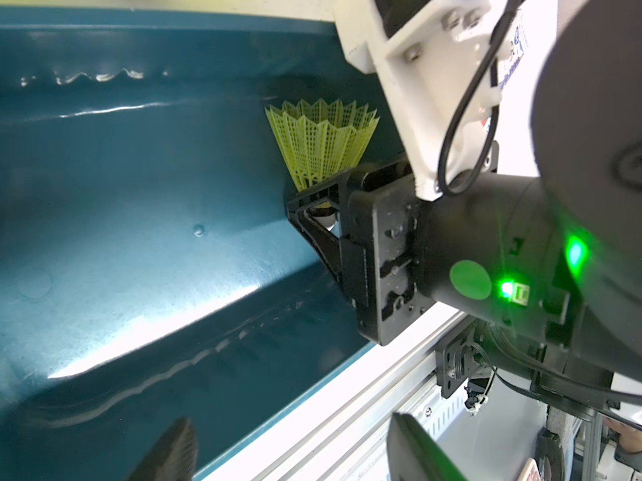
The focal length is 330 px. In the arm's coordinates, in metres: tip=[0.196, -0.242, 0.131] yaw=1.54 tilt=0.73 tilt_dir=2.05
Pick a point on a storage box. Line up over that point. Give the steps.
Storage box: pixel (84, 42)
Spot straight below the gripper: (167, 315)
Gap right in the image ≈ -0.038 m
Gap up in the image ≈ 0.107 m
Image right, in the arm's axes = (cos(yaw), sin(yaw)) = (cos(1.54), sin(1.54)) = (0.031, 1.000)
Image up, in the arm's axes = (-sin(yaw), cos(yaw)) = (-1.000, 0.031)
Move = gap right × image right + gap up × image up = -0.038 × (0.031, 1.000) + 0.107 × (-1.000, 0.031) = (-0.108, -0.035) m
Goal = tip + move = (0.196, -0.242) + (-0.108, -0.035) = (0.088, -0.277) m
Length of the move = √((-0.108)² + (-0.035)²) = 0.114 m
Lined up before the move (within 0.02 m)? 0.114 ≥ 0.02, so no
